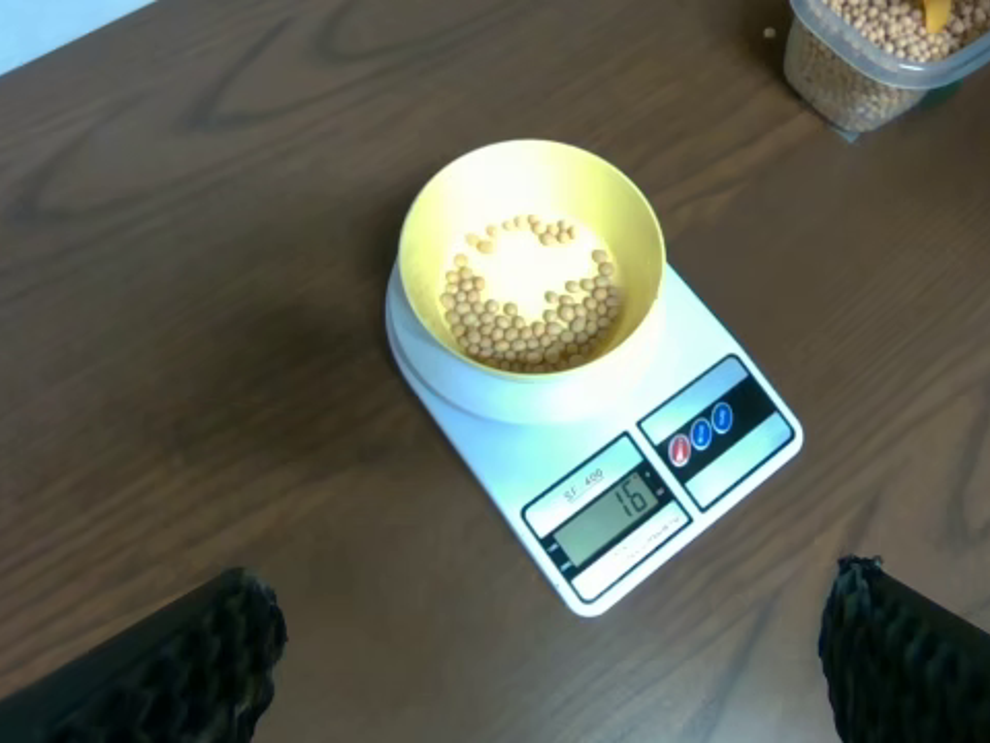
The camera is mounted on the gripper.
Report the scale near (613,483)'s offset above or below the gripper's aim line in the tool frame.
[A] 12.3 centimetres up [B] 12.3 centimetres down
[B] 12.3 centimetres down

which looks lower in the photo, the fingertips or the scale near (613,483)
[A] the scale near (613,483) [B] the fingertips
[B] the fingertips

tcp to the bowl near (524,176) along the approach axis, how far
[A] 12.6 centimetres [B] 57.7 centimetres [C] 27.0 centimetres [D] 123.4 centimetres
[C] 27.0 centimetres

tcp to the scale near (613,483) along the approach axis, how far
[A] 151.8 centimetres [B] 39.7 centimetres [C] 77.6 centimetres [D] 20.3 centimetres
[D] 20.3 centimetres

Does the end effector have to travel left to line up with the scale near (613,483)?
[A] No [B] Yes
[A] No

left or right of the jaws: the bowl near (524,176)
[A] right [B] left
[B] left

